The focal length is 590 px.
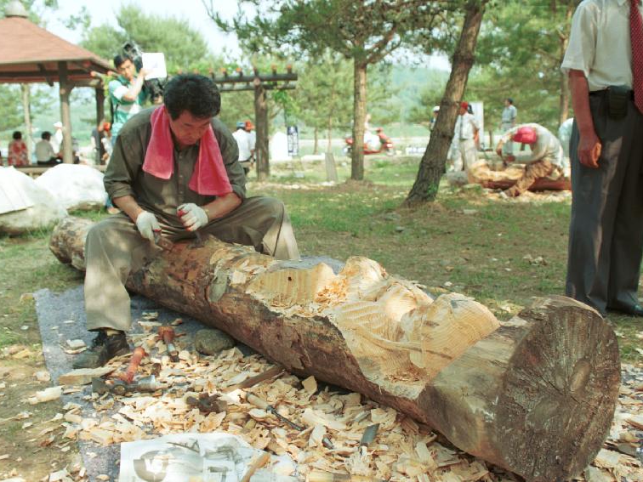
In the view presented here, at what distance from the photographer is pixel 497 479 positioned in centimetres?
172

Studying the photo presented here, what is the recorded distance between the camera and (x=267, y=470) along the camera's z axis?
70.1 inches

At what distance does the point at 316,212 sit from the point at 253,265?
15.3ft

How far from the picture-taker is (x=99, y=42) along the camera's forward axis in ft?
86.8

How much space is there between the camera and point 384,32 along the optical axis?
27.7 feet

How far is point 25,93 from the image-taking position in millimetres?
21463

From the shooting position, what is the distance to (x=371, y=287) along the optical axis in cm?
227

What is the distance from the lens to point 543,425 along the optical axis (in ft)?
5.31

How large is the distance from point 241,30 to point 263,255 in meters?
5.27

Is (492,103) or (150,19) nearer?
(492,103)

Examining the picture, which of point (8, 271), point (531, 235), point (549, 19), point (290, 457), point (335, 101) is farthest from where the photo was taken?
point (335, 101)

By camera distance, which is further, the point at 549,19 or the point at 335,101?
the point at 335,101

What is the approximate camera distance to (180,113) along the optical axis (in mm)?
2757

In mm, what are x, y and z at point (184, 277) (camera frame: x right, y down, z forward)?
(-689, 184, 2945)

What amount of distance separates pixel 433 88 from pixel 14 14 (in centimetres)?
1911

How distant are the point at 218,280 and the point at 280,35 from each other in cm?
522

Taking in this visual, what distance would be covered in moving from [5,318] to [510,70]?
16.0 meters

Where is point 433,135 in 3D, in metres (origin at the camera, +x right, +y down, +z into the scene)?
(1.34, -1.27, 7.01)

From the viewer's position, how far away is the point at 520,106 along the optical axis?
20.4 m

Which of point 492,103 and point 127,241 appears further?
point 492,103

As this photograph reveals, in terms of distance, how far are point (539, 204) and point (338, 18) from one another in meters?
3.44

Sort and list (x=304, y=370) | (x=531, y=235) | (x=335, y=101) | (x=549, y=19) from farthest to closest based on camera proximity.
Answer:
(x=335, y=101) → (x=549, y=19) → (x=531, y=235) → (x=304, y=370)

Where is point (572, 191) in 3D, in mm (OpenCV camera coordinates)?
(1390, -273, 3223)
